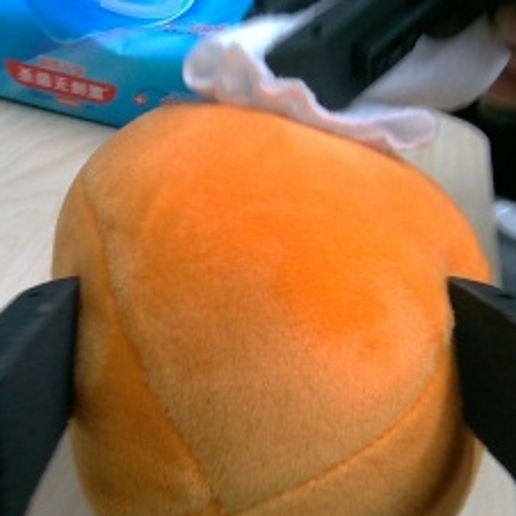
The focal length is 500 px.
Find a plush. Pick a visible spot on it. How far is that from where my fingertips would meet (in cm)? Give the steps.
Where the fingertips would meet: pixel (261, 302), depth: about 11.2 cm
Plush: pixel (261, 245), depth: about 7.6 cm
Forward = object depth - fingertip depth = 7.6 - 11.2 = -3.6 cm
Right of the fingertips: about -0.3 cm
Down from the fingertips: about -1.1 cm
Straight-line distance = sqrt(forward^2 + right^2 + down^2) = sqrt((-3.6)^2 + (-0.3)^2 + (-1.1)^2) = 3.8 cm
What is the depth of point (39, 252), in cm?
21.7
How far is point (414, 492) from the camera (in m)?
0.076
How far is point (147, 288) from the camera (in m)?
0.077
